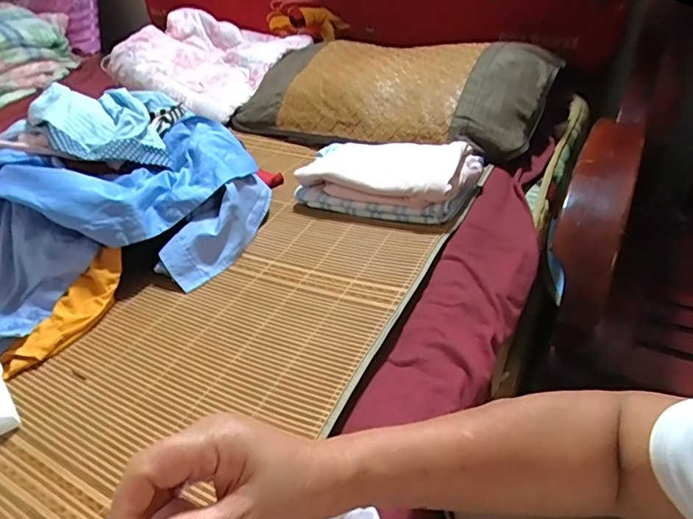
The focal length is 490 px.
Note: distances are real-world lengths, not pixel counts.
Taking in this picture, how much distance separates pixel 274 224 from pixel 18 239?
14.36 inches

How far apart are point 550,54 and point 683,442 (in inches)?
32.13

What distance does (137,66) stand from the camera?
1.231m

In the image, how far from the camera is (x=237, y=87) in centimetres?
117.0

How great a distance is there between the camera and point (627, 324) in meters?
0.705

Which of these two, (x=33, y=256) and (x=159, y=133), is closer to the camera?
(x=33, y=256)

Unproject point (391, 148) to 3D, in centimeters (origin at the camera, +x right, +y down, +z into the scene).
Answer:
(7.8, -19.1, 84.7)

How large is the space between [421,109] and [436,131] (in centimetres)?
6.2

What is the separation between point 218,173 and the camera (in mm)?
744

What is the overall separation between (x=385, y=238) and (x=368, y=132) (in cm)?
30.4

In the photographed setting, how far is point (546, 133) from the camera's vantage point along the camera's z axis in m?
0.919

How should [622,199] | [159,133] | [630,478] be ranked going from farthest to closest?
[159,133] → [622,199] → [630,478]

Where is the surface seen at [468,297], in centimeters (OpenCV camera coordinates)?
(15.1, 4.7, 60.9)

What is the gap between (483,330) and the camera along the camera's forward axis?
22.65 inches

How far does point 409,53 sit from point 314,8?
0.343 metres

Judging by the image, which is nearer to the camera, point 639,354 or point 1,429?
point 1,429

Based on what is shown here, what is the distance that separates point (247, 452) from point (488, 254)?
19.05 inches

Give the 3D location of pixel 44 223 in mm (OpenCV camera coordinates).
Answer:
(-417, -50, 676)

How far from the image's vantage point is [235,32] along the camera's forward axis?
1.360 metres

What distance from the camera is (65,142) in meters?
0.697

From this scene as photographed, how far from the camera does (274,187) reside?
91.7 cm

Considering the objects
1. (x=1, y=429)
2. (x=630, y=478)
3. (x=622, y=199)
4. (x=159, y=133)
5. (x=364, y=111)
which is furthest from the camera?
(x=364, y=111)

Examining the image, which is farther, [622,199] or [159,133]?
[159,133]
